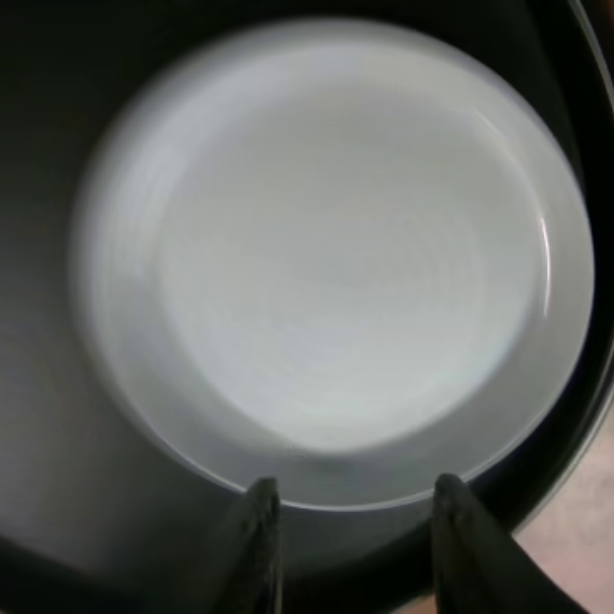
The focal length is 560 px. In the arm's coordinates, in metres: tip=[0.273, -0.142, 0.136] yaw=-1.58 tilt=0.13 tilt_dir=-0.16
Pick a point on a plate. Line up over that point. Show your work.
Plate: pixel (326, 256)
Going straight down, the gripper lands at: (355, 281)
Offset right in the image ≈ -0.011 m
Offset up in the image ≈ 0.010 m
Image right, in the arm's axes = (cos(yaw), sin(yaw)) = (cos(-1.58), sin(-1.58)) = (-0.009, -1.000)
Image up, in the arm's axes = (-sin(yaw), cos(yaw)) = (1.000, -0.009)
Move = offset right × image right + offset up × image up = -0.011 × (-0.009, -1.000) + 0.010 × (1.000, -0.009) = (0.010, 0.011) m
New position = tip + move = (0.273, -0.142) + (0.010, 0.011) = (0.283, -0.131) m
Distance to move = √(0.010² + 0.011²) = 0.015 m
Lined up before the move (within 0.02 m)? 0.015 < 0.02, so yes
